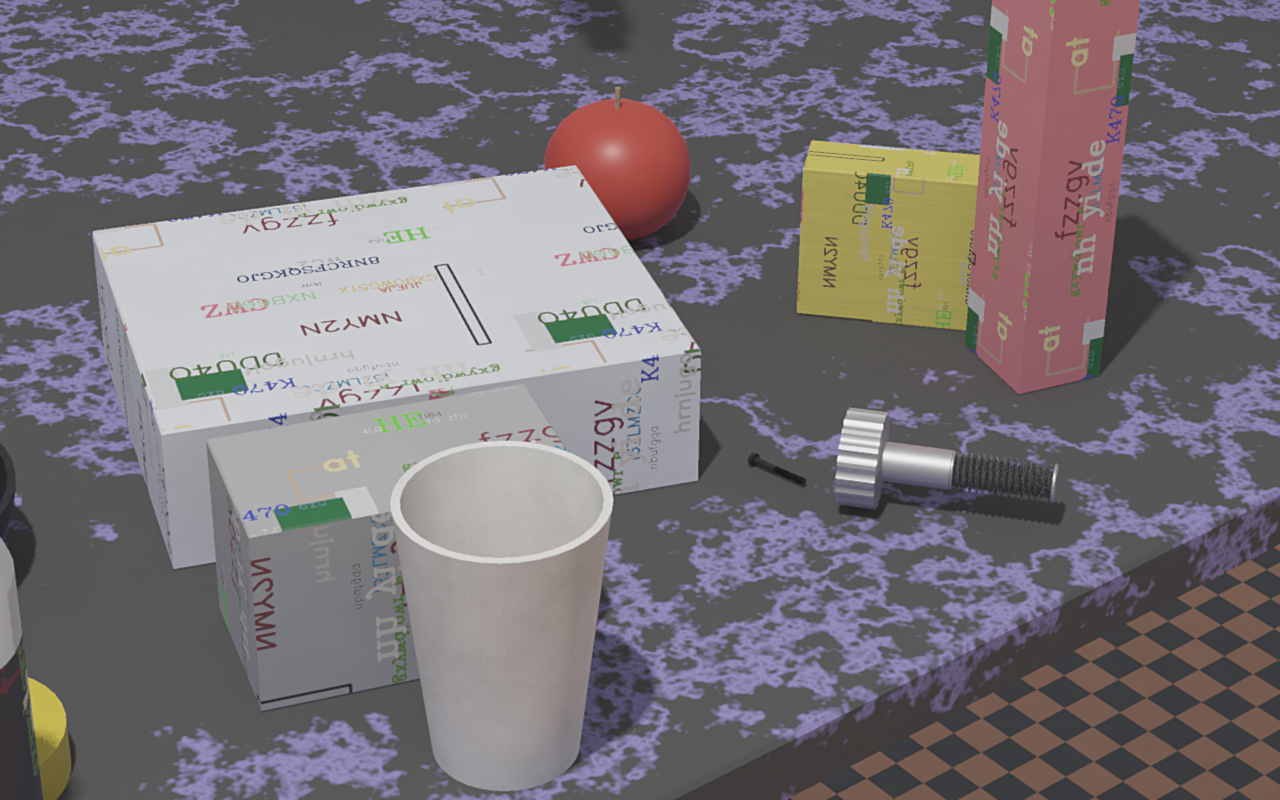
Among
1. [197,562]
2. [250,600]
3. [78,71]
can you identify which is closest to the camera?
[250,600]

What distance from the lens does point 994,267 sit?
119.9cm

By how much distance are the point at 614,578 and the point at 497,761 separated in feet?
0.44

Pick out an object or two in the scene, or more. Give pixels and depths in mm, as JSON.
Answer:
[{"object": "cup", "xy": [503, 611], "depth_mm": 926}, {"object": "box", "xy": [887, 234], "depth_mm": 1230}]

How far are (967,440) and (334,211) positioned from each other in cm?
28.2

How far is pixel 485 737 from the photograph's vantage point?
0.96 m

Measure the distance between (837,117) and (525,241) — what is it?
296 mm

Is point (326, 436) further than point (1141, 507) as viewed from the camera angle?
No

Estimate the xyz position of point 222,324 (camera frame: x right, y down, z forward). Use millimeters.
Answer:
(-164, -30, 1123)

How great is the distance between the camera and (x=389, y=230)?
46.92 inches

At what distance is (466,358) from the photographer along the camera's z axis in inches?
43.40

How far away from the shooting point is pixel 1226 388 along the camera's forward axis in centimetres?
120.9

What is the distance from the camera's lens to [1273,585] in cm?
269.5

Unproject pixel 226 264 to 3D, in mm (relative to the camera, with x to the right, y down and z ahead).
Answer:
(-169, -55, 1165)

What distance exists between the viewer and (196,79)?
1.46 metres

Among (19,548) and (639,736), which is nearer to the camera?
(639,736)

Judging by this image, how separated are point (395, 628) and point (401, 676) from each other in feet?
0.07

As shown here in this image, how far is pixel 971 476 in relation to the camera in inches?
43.71
